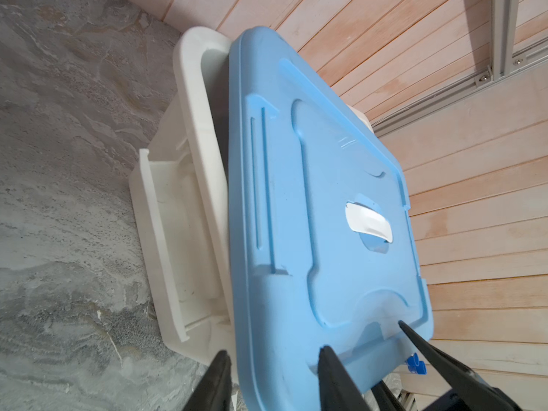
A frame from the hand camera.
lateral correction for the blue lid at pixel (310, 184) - Right
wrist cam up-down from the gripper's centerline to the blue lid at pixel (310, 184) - Up by 3.0 cm
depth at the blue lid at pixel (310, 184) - 17.5 cm
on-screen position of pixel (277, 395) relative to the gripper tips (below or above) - Below
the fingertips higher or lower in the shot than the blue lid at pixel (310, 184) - Lower
